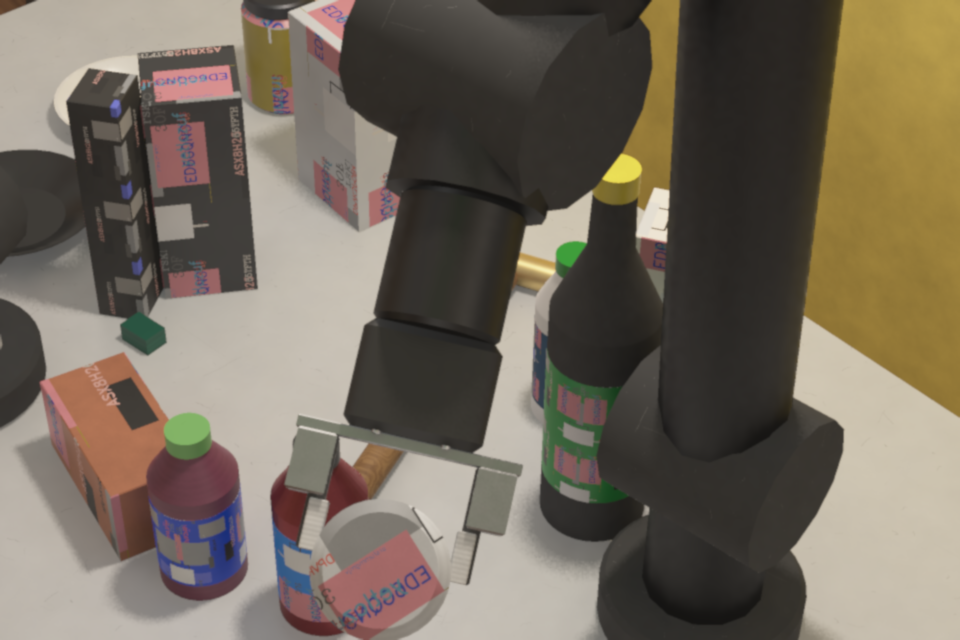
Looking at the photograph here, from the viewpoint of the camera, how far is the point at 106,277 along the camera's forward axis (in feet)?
4.89

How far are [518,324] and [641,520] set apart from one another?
10.18 inches

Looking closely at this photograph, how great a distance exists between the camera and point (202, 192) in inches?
57.94

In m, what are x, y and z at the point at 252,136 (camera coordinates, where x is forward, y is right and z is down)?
(1.705, -0.204, -0.165)

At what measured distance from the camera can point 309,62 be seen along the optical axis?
1550 mm

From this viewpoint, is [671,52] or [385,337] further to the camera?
[671,52]

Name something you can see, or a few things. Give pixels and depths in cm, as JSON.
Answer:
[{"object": "jar", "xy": [380, 570], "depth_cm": 84.6}, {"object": "bottle", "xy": [595, 360], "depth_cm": 123.0}]

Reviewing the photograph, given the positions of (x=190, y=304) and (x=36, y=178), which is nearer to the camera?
(x=190, y=304)

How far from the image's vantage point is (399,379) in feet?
2.98

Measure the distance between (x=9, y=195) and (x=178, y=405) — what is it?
203 mm

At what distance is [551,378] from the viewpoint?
1271mm

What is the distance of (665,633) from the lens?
123.8 centimetres

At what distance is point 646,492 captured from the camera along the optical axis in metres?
1.18

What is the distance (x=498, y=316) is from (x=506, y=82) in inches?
4.46

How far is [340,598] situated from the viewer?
84.4 cm

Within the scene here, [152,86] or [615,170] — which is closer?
[615,170]

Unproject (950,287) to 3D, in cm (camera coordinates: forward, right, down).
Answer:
(171.5, 42.5, -2.9)

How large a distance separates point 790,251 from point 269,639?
0.47m
